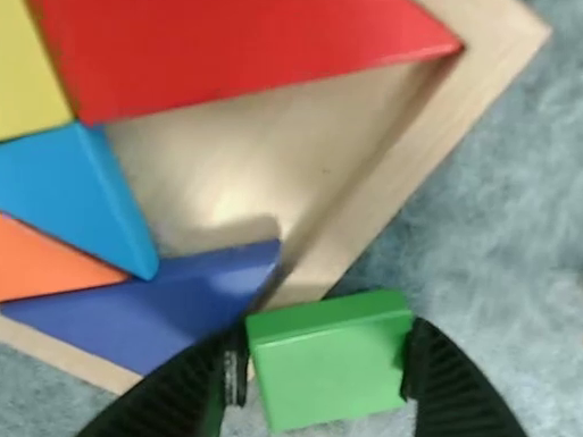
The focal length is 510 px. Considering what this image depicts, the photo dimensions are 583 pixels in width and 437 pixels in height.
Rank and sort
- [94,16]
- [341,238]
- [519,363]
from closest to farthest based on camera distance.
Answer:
[94,16] → [341,238] → [519,363]

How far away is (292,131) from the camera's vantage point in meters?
0.097

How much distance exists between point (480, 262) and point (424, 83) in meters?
0.042

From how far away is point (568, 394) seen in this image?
0.129 meters

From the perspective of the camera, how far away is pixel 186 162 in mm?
101

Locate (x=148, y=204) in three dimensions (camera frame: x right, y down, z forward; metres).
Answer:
(-0.030, -0.003, 0.106)

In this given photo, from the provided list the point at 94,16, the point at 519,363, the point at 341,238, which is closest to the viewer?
the point at 94,16

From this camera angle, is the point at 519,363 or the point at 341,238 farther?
the point at 519,363

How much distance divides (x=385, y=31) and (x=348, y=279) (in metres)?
0.054

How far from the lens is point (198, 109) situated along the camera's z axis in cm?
9.5

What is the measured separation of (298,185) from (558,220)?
0.053 meters

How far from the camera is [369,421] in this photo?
0.451 feet

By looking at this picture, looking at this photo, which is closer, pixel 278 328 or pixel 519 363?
pixel 278 328

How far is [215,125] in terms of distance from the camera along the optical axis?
0.097m

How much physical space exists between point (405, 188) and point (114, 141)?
0.185 feet

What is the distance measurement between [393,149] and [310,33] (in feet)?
0.081

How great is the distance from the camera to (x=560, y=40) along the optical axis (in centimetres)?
8.8

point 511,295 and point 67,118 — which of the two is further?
point 511,295

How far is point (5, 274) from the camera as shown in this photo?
0.108m

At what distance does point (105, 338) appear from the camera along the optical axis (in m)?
0.117

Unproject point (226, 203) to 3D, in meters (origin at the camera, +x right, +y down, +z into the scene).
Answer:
(-0.013, -0.003, 0.105)

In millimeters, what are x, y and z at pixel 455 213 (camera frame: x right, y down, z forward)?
(33, -1, 105)
